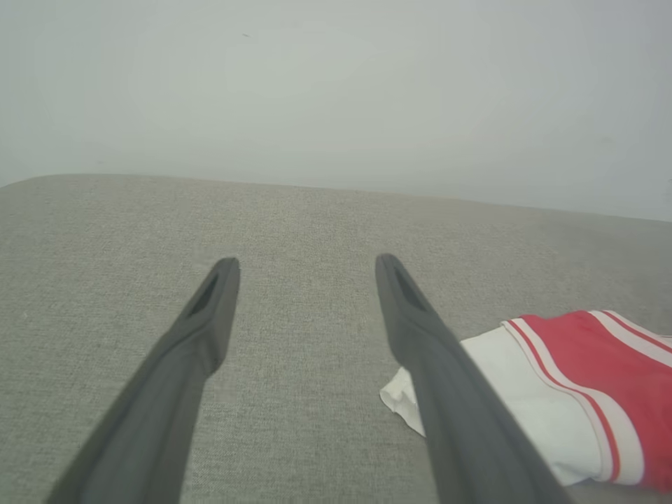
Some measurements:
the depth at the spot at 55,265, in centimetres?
It's roughly 27.7 cm from the lens.
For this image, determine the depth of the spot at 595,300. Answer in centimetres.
That's 31.9 cm.
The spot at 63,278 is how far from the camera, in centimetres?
Maybe 26.6 cm.
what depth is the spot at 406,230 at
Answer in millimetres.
Somewhere near 381 mm.
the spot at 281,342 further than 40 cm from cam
Nope.
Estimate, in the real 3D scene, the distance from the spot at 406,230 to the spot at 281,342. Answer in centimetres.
~20.1 cm
